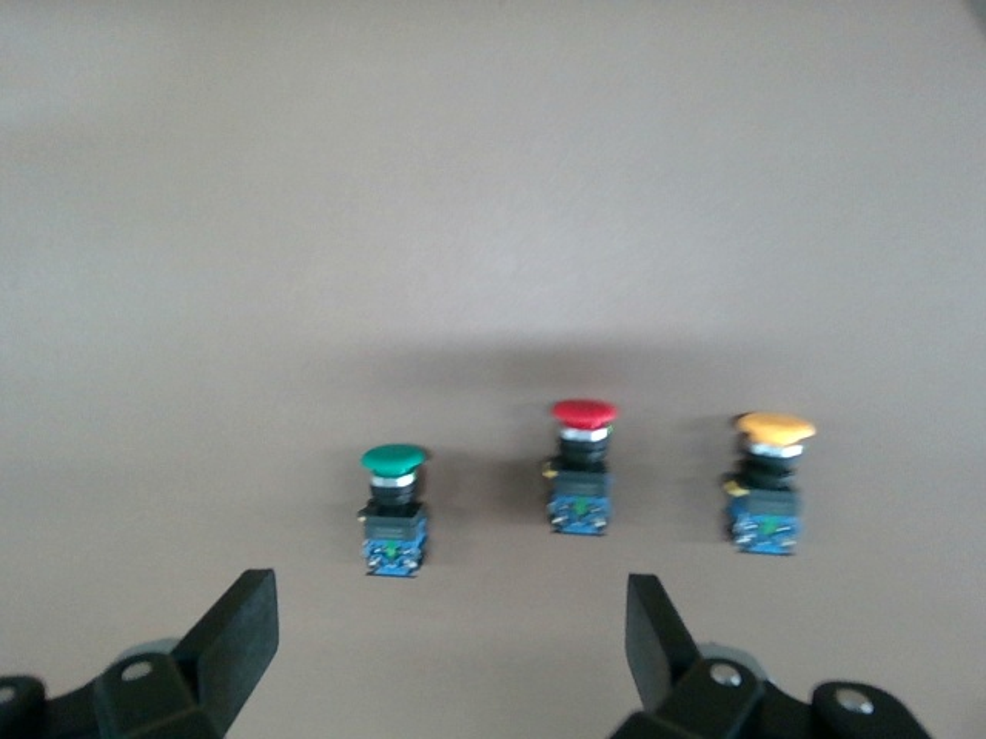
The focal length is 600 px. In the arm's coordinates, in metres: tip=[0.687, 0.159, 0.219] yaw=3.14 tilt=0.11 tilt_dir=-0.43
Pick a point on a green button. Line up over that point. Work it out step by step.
Green button: at (392, 461)
Going straight down, the gripper lands at: (511, 438)
Error right in the picture ≈ -0.072 m
Error up in the picture ≈ -0.009 m
Picture right, in the arm's axes = (cos(yaw), sin(yaw)) = (cos(3.14), sin(3.14)) = (-1.000, 0.002)
Picture up, in the arm's axes = (-sin(yaw), cos(yaw)) = (-0.002, -1.000)
Move = error right × picture right + error up × picture up = -0.072 × (-1.000, 0.002) + (-0.009) × (-0.002, -1.000) = (0.072, 0.009) m
New position = tip + move = (0.687, 0.159) + (0.072, 0.009) = (0.759, 0.168) m
Distance to move = √(0.072² + 0.009²) = 0.073 m
Lined up before the move (within 0.02 m)? 0.073 ≥ 0.02, so no
